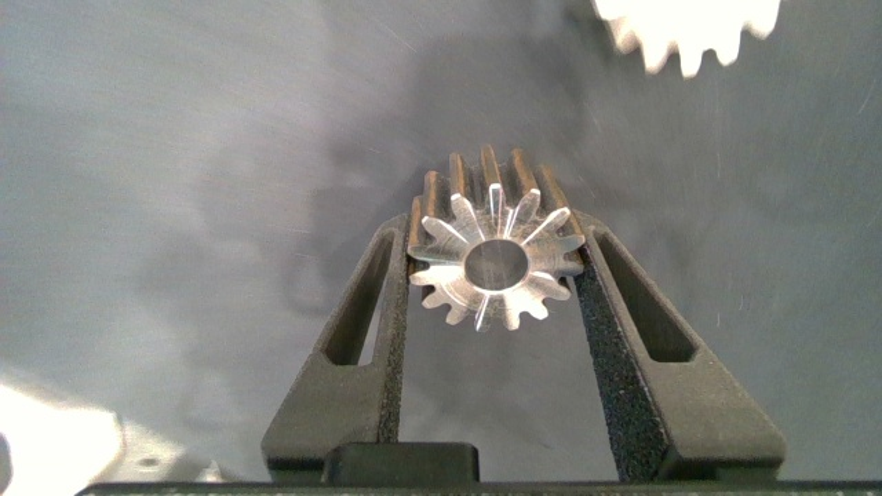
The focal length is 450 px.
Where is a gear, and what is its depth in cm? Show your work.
Pixel: (498, 256)
Opposite edges: (447, 317), (541, 198)
Size in the image = sqrt((541 - 447)**2 + (317 - 198)**2) = 152 px
Real size ~ 3.7 cm
Depth = focal length * real size / size in the image = 450 * 3.7 / 152 = 11.0 cm
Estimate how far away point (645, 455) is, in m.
0.071
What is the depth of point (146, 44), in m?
0.134
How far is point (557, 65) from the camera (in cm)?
13.5
